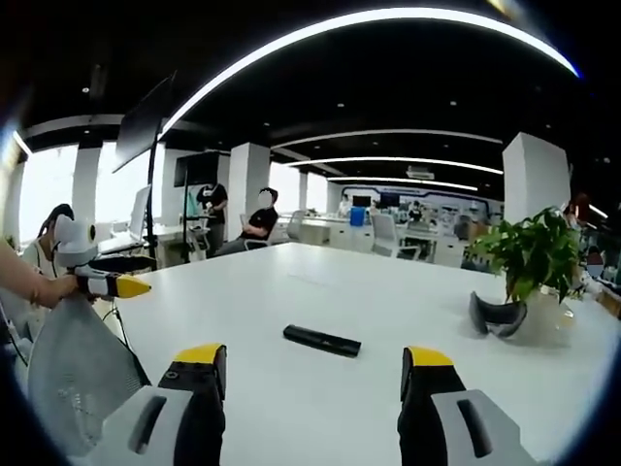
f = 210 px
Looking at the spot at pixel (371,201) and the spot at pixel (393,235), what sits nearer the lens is the spot at pixel (393,235).
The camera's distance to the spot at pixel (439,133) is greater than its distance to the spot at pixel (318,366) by 87.2 inches.
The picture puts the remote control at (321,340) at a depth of 13.6 inches.
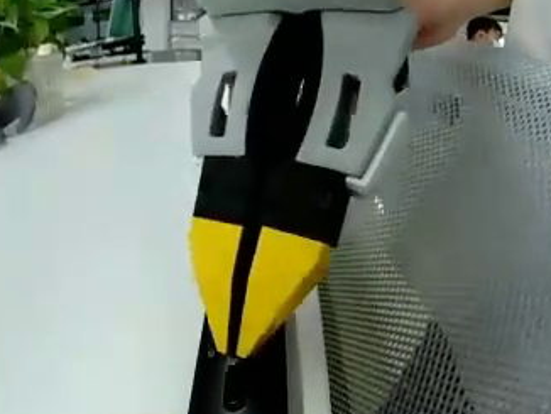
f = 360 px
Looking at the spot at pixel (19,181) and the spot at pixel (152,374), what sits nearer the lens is the spot at pixel (152,374).
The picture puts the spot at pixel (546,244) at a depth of 4.7 inches.
